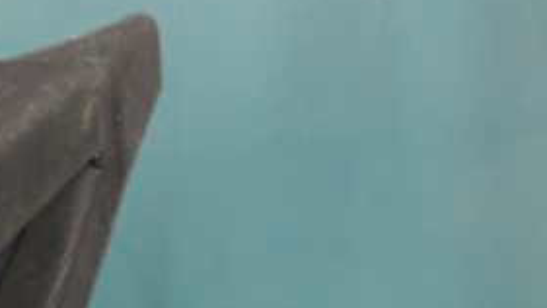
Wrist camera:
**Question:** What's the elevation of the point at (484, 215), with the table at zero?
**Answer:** 0.000 m

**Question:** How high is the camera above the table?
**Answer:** 0.238 m

